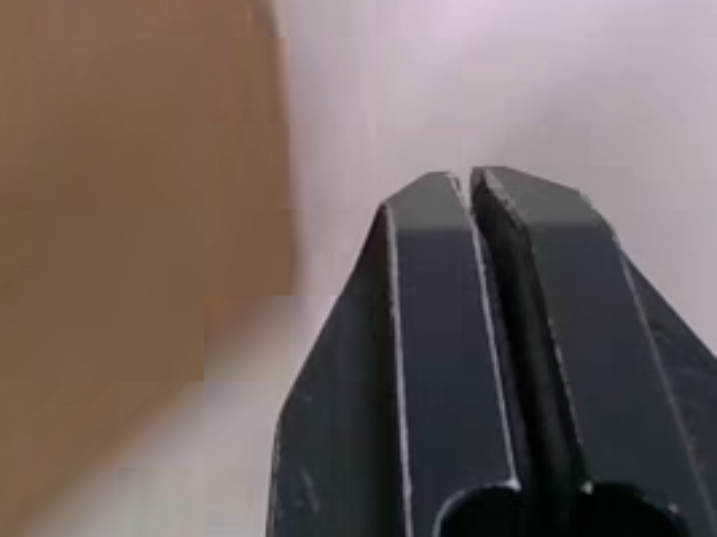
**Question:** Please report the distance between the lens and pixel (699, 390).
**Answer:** 3 inches

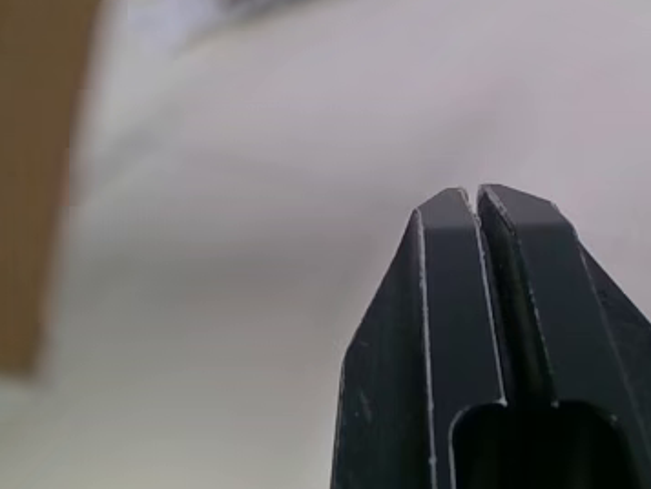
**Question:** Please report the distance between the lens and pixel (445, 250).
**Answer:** 3 inches

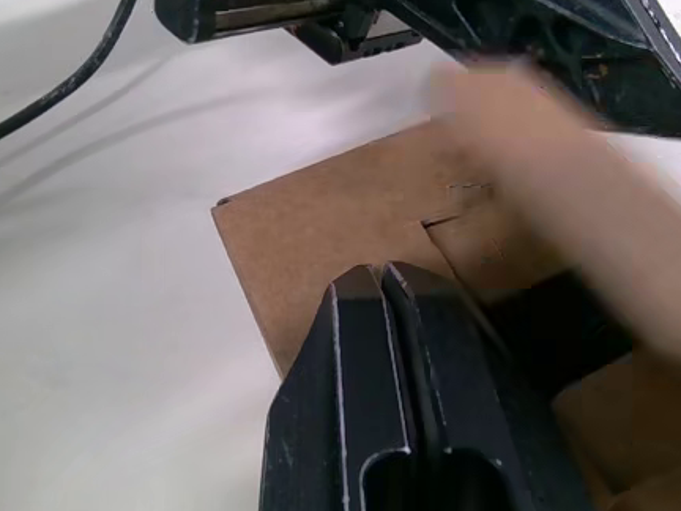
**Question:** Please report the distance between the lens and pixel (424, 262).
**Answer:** 4 inches

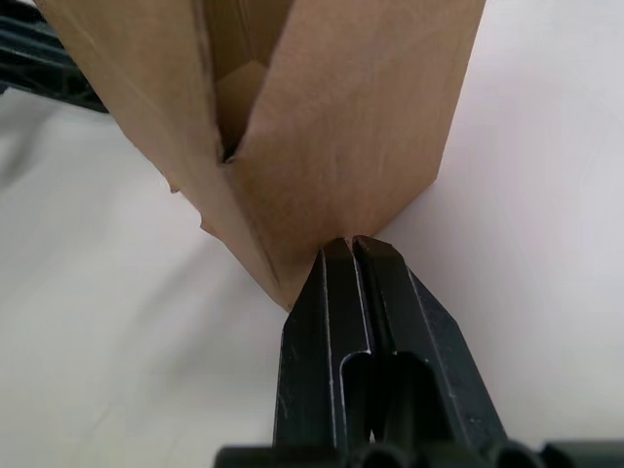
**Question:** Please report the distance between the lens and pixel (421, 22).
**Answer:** 3 inches

